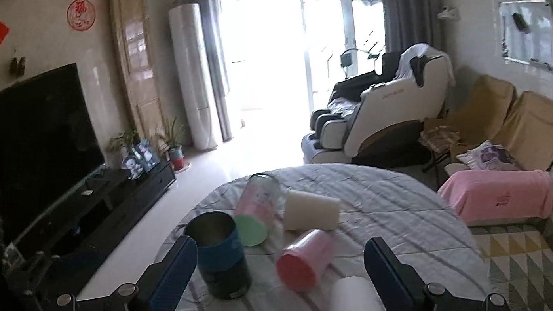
Input: Would you be wrong to say the massage chair near 383,118 is in neither the centre nor the right of the picture?
Output: yes
Input: With image rows numbered from the top starting at zero, is the row number of the massage chair near 383,118 larger than that of the red-bottomed pink cup near 304,260?
Output: no
Input: Zoomed in at the bottom of this image and scrolling up, which of the massage chair near 383,118 or the red-bottomed pink cup near 304,260 comes into view first?
Output: the red-bottomed pink cup
Input: Cutting the print down the middle and keeping only the right piece, would you still have most of the black TV stand near 98,201?
Output: no
